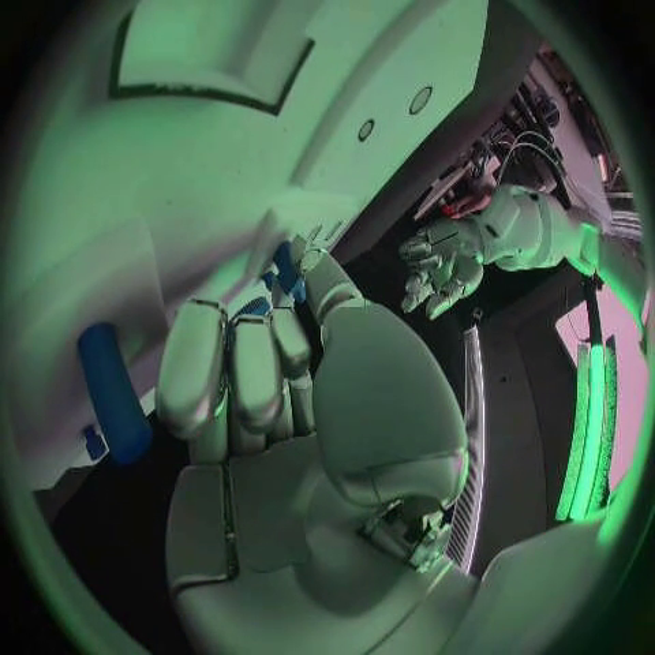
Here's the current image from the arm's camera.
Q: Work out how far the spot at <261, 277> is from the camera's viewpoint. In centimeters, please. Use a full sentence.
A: The z-distance from the camera to the spot at <261, 277> is 15.9 centimeters.
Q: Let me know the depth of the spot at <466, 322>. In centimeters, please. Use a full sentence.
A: The distance from the camera to the spot at <466, 322> is 223.4 centimeters.
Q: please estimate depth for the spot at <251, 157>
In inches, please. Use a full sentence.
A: Seen from the camera, the spot at <251, 157> lies at a depth of 2.4 inches.
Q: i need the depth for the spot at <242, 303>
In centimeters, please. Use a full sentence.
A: From the lens, the spot at <242, 303> is about 17.0 centimeters away.
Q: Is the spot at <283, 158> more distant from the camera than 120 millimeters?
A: Nope.
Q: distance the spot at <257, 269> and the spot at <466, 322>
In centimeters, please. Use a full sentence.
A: The actual distance between the spot at <257, 269> and the spot at <466, 322> is close to 301.3 centimeters.
